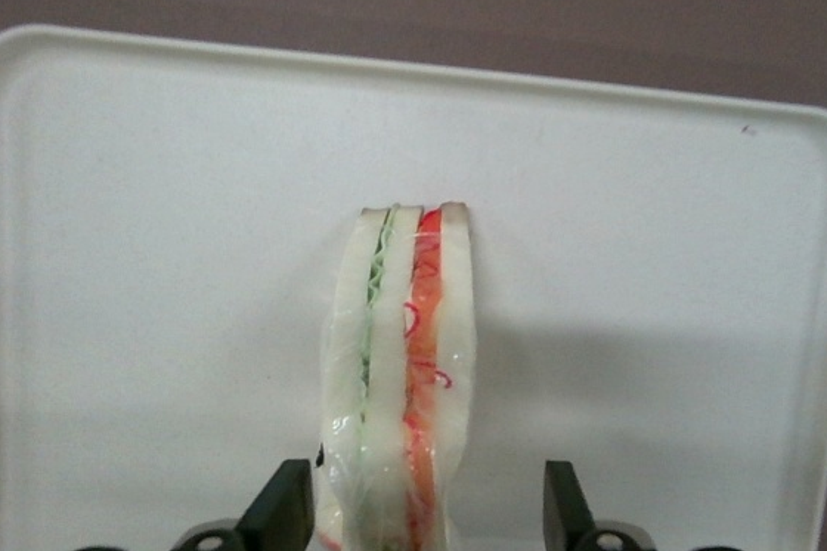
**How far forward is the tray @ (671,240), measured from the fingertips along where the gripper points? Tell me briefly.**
Approx. 98 millimetres.

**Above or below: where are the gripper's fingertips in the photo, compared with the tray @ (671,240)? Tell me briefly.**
In the photo, the gripper's fingertips are below the tray @ (671,240).

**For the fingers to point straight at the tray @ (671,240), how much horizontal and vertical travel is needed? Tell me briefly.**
Roughly 99 millimetres right and 63 millimetres up.

